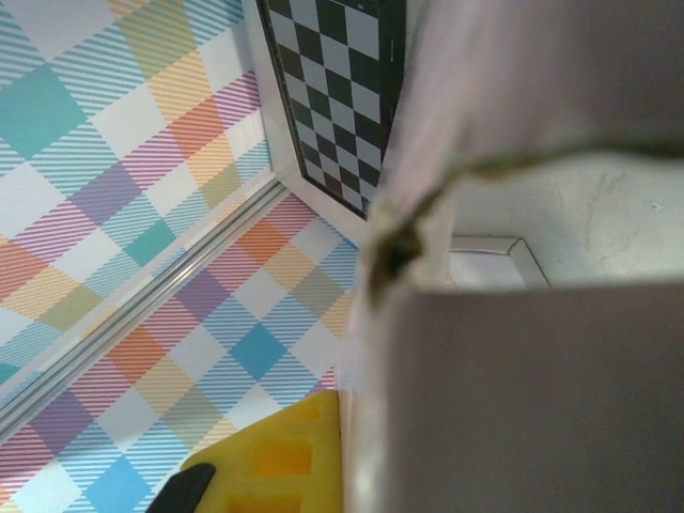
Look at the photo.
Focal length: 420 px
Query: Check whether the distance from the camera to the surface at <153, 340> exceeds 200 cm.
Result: Nope.
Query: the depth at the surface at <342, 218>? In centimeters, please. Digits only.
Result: 84.2
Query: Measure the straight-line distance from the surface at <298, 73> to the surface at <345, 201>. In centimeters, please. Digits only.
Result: 22.0
